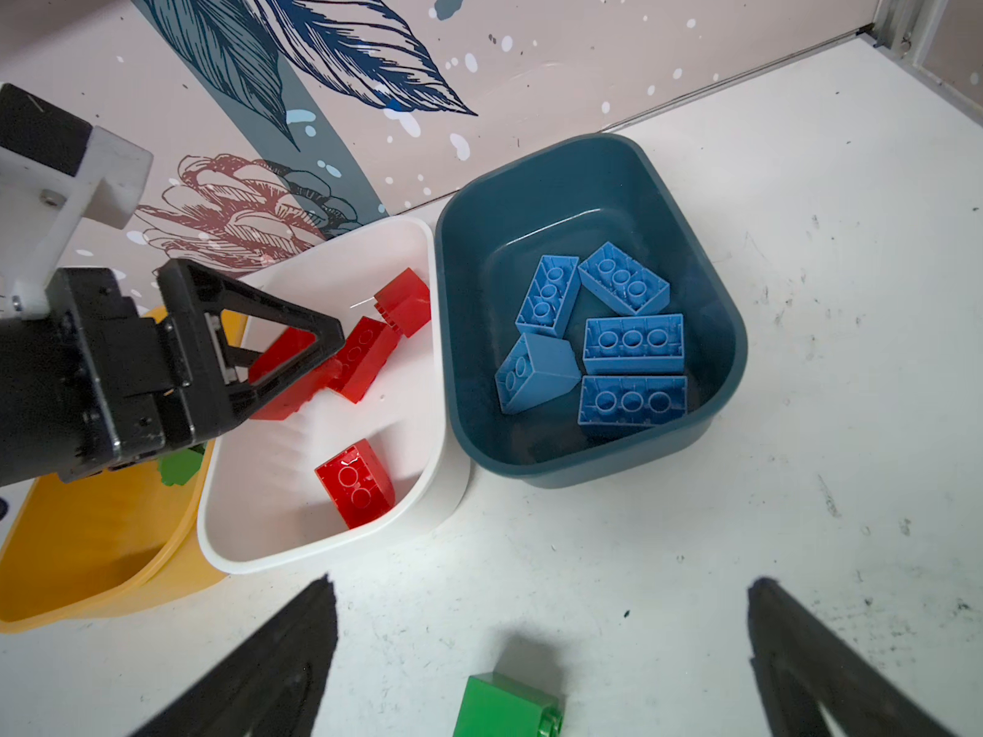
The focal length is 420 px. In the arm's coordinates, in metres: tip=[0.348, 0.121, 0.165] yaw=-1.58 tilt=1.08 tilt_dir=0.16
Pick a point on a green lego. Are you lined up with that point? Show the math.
Green lego: pixel (506, 705)
Spot straight below the gripper: (628, 631)
Offset right in the image ≈ -0.054 m
Offset up in the image ≈ -0.027 m
Image right, in the arm's axes = (cos(yaw), sin(yaw)) = (cos(-1.58), sin(-1.58)) = (-0.009, -1.000)
Image up, in the arm's axes = (-sin(yaw), cos(yaw)) = (1.000, -0.009)
Move = offset right × image right + offset up × image up = -0.054 × (-0.009, -1.000) + (-0.027) × (1.000, -0.009) = (-0.027, 0.054) m
Goal = tip + move = (0.348, 0.121) + (-0.027, 0.054) = (0.321, 0.175) m
Distance to move = √((-0.027)² + 0.054²) = 0.060 m
Lined up (within 0.02 m)? 0.060 ≥ 0.02, so no
